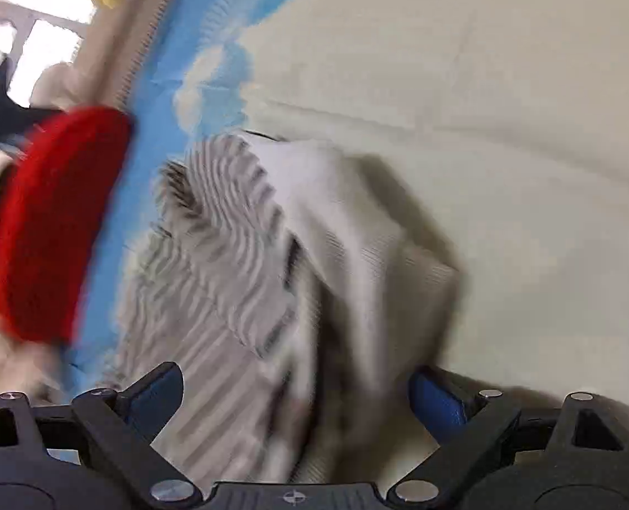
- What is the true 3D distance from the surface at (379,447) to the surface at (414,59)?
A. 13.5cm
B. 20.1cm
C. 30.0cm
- B. 20.1cm
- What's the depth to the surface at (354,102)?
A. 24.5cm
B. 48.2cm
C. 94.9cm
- A. 24.5cm
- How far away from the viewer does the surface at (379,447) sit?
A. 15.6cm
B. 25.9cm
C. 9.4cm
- A. 15.6cm
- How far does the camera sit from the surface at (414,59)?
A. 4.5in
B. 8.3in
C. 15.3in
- B. 8.3in
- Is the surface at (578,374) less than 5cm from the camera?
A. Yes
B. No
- B. No
